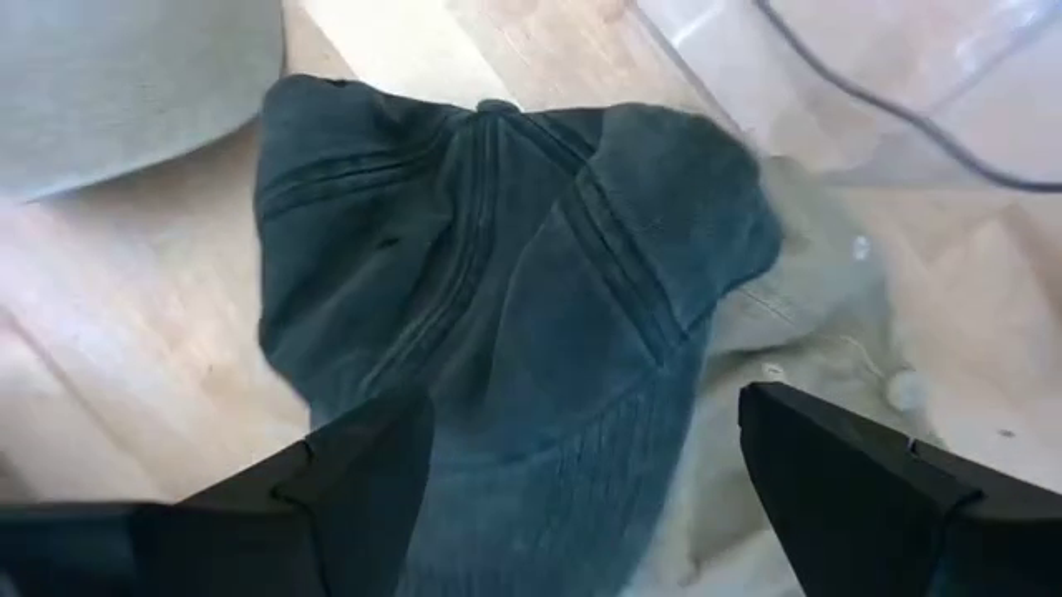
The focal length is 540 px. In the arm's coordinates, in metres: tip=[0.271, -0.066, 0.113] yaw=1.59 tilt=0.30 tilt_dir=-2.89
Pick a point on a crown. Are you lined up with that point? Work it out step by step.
Crown: at (516, 282)
Going straight down, the gripper lands at: (583, 358)
Gap right in the picture ~ -0.020 m
Gap up in the picture ~ 0.021 m
Picture right, in the arm's axes = (cos(yaw), sin(yaw)) = (cos(1.59), sin(1.59)) = (-0.019, 1.000)
Picture up, in the arm's axes = (-sin(yaw), cos(yaw)) = (-1.000, -0.019)
Move = gap right * picture right + gap up * picture up = -0.020 * (-0.019, 1.000) + 0.021 * (-1.000, -0.019) = (-0.021, -0.020) m
Target = tip + move = (0.271, -0.066) + (-0.021, -0.020) = (0.250, -0.086) m
Length of the move = sqrt((-0.021)**2 + (-0.020)**2) = 0.029 m
Lined up (within 0.02 m)? 0.029 >= 0.02, so no
